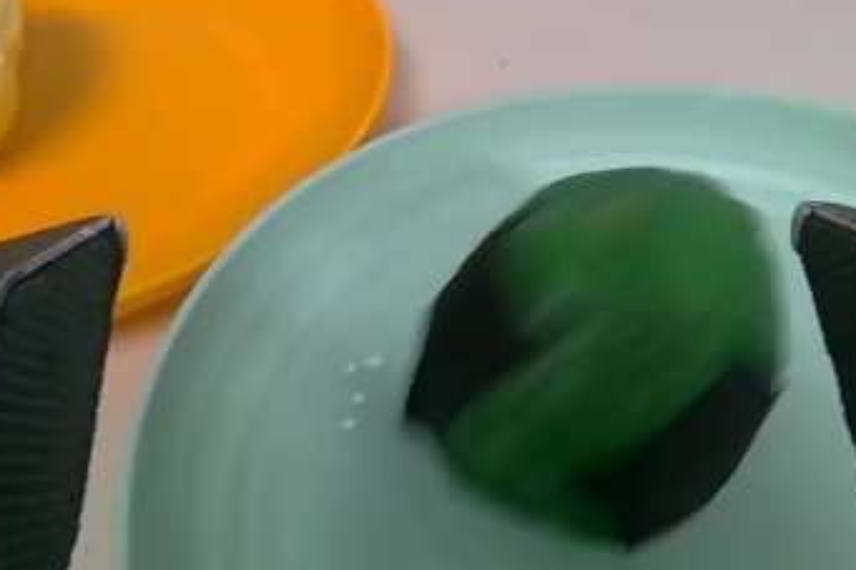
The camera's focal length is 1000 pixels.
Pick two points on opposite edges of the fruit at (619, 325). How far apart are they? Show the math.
True size: about 6.0 cm
Edges: (514, 510), (704, 177)
Size in the image = sqrt((704 - 514)^2 + (510 - 177)^2) = 383 px
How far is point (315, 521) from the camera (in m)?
0.162
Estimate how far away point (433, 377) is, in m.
0.161
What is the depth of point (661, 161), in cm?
21.9
